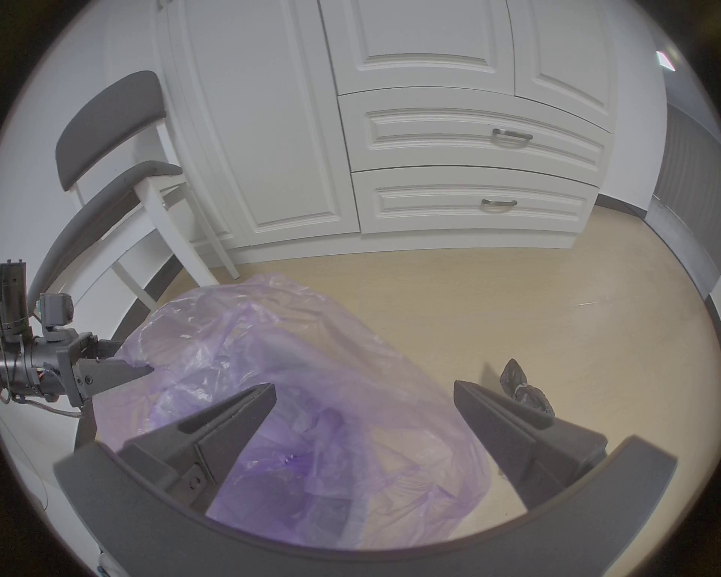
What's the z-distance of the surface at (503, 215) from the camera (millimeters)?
468
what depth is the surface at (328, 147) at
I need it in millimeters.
396
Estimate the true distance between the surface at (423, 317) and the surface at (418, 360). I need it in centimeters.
10.8
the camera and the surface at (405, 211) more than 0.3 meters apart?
yes
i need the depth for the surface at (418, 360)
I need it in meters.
0.372
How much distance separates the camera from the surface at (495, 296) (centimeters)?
44.3
